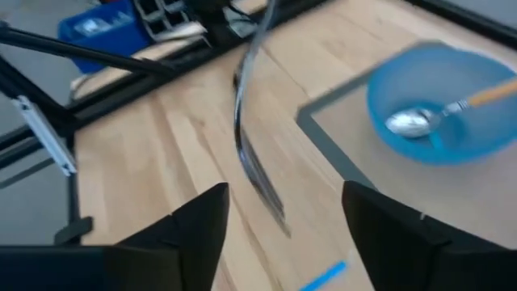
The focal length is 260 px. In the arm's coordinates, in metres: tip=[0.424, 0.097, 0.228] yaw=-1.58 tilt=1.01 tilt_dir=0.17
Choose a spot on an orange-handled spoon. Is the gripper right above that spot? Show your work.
Orange-handled spoon: at (412, 123)
Spot straight below the gripper: (325, 279)
Gap right in the picture: about 0.144 m
Gap up in the picture: about 0.183 m
Picture right, in the arm's axes = (cos(yaw), sin(yaw)) = (cos(-1.58), sin(-1.58)) = (-0.009, -1.000)
Picture up, in the arm's axes = (-sin(yaw), cos(yaw)) = (1.000, -0.009)
Move = gap right * picture right + gap up * picture up = 0.144 * (-0.009, -1.000) + 0.183 * (1.000, -0.009) = (0.182, -0.146) m
Target = tip + move = (0.424, 0.097) + (0.182, -0.146) = (0.606, -0.049) m
Length of the move = sqrt(0.182^2 + (-0.146)^2) = 0.233 m
Lined up (within 0.02 m)? 0.233 >= 0.02, so no
